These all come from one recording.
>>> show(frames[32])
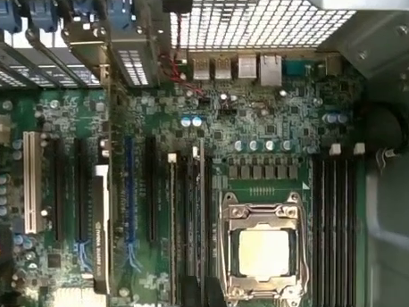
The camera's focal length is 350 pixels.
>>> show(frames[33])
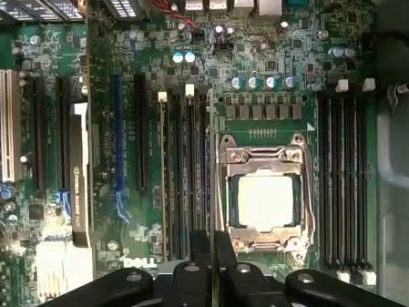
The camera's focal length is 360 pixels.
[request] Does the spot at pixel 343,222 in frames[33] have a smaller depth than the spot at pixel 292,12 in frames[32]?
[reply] no
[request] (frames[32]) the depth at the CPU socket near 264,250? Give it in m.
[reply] ~0.301 meters
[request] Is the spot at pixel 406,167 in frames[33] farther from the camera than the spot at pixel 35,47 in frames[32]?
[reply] yes
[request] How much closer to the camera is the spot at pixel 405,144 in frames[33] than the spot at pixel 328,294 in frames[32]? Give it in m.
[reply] 0.044 meters
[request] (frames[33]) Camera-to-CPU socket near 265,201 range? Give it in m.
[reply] ~0.286 meters
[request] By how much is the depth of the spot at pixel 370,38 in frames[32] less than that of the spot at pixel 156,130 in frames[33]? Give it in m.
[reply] 0.052 meters
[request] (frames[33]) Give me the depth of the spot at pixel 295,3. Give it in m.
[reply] ~0.276 meters
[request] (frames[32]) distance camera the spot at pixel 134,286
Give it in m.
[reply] ~0.297 meters
